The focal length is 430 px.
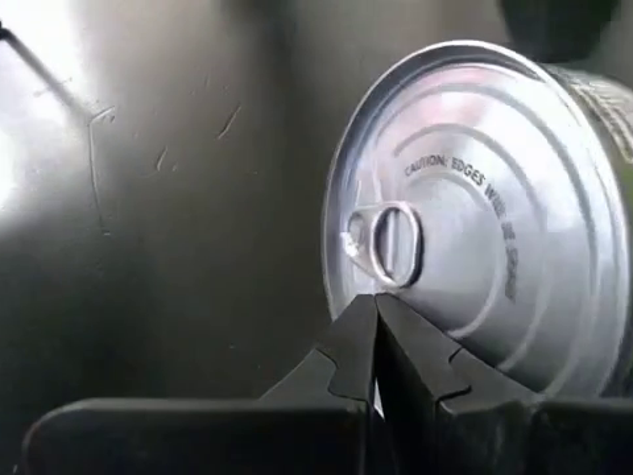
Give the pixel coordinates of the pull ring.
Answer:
(385, 246)

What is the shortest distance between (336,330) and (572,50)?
0.555 ft

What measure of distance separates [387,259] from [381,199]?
17mm

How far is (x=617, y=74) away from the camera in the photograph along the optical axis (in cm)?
16.5

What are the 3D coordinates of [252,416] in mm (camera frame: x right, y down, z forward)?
(-5, 14, 34)

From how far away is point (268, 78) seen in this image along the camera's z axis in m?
0.197

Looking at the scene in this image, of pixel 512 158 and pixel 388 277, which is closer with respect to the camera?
pixel 512 158

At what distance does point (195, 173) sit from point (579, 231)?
0.474ft

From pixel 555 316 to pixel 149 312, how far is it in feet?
0.425

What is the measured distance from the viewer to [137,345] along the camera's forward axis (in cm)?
14.9

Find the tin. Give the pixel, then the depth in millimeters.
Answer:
(509,226), 86 millimeters

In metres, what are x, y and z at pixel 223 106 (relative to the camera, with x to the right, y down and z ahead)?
(-0.041, -0.059, 0.194)

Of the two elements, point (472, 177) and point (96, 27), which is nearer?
point (472, 177)

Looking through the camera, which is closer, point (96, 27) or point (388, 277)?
point (388, 277)

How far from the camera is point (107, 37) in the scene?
0.232 m

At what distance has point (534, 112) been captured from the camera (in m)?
0.083

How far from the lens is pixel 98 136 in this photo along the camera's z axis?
199mm

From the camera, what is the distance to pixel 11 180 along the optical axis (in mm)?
196

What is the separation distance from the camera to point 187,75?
208 millimetres
